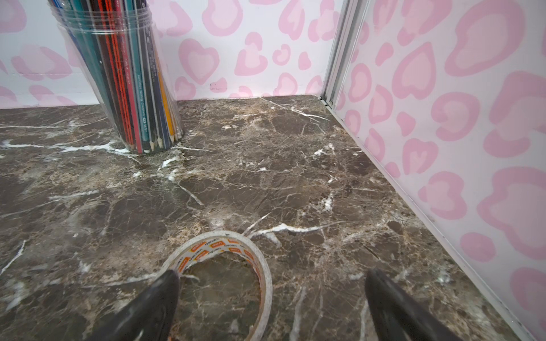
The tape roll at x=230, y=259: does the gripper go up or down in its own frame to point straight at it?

down

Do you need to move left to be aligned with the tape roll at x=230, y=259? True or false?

True.

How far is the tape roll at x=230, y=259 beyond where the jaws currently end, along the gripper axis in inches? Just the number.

2.5

